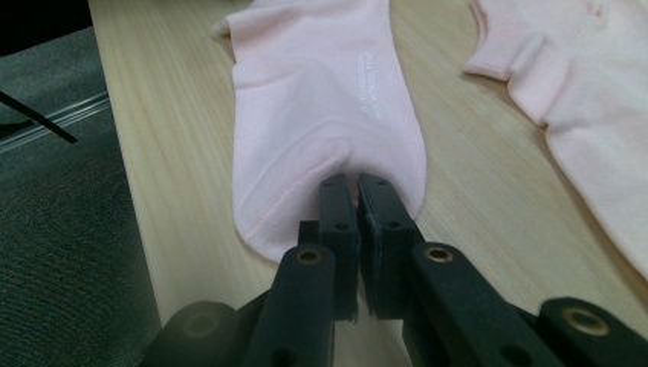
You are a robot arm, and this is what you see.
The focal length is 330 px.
Q: how far is the spot at column 40, row 71 from the sock at pixel column 321, row 98 in real life
Give it in millimetres. A rough figure will do. Leave out the unit.
A: 1567
Q: Looking at this photo, what's the depth of the sock at pixel column 321, row 98 in millimetres? A rough figure will do. Leave out the unit.
A: 132
Q: How much further from the lens than the spot at column 158, row 282 is the spot at column 483, row 115 in millimetres? A rough figure will do. Leave out the unit.
A: 24
Q: How far does the camera sit from the spot at column 118, row 57 in millimetres? A rough figure will do. Leave out the unit.
A: 183
Q: What's the depth to the spot at column 584, row 26 in millimetres? A rough figure will do. Leave out the unit.
A: 162
Q: What's the distance from my viewpoint to the spot at column 40, row 71 in millimetres? A rough figure will do. Leave out the unit.
A: 1228
Q: What is the depth value of the spot at column 17, row 245 in millimetres? A rough figure will do. Leave out the unit.
A: 216
Q: Tell me the distance between the camera and the spot at column 77, row 240. Give it in millimetres. A rough figure will do. Leave out the unit.
A: 217
